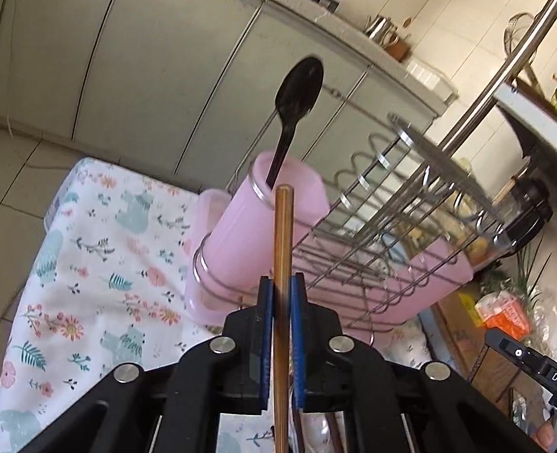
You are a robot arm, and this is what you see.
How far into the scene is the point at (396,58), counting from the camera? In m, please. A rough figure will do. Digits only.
1.14

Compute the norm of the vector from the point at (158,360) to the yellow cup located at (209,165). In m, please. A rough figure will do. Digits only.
Not in this picture.

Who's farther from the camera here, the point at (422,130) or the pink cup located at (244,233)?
point at (422,130)

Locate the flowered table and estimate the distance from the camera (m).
(102,265), 0.26 m

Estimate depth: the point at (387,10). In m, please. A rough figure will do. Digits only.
1.19

